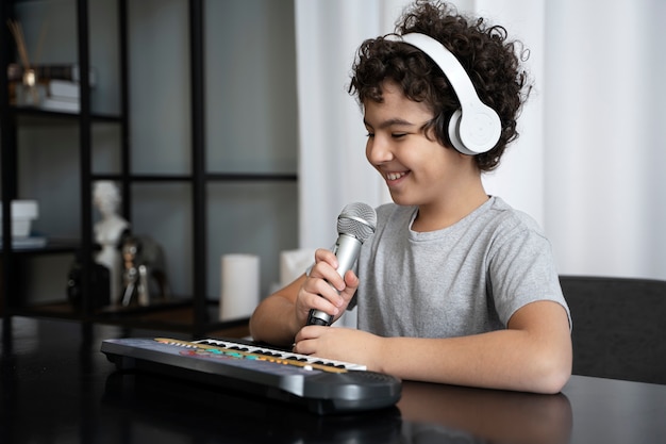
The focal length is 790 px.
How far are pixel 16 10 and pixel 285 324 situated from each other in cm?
318

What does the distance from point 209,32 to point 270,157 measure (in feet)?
1.88

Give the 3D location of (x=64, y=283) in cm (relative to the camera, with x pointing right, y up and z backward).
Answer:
(-129, -30, -378)

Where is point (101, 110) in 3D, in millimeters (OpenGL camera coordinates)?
(-1032, 498, -3512)

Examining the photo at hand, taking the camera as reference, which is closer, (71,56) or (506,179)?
(506,179)

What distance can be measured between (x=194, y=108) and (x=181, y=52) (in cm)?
78

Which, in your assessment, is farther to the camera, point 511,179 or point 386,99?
point 511,179

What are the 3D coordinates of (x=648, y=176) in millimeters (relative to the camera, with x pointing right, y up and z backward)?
(789, 114, -1970)

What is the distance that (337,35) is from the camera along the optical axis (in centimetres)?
253

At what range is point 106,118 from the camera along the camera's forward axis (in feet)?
10.6

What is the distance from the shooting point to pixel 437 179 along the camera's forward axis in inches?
50.2

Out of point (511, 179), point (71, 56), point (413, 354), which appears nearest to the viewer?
point (413, 354)

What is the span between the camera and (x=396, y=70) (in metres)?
1.25

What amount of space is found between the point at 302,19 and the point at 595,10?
0.95m

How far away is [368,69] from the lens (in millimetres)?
1307

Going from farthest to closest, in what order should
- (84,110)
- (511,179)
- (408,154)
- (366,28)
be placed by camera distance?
(84,110) → (366,28) → (511,179) → (408,154)

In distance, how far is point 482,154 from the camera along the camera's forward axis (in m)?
1.35

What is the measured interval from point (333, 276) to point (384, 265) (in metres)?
0.39

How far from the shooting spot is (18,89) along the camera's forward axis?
3205 mm

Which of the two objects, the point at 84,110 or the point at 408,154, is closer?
the point at 408,154

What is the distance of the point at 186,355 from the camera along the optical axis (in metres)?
0.91

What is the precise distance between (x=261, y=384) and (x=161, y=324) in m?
1.99

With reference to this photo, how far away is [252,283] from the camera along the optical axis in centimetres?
279
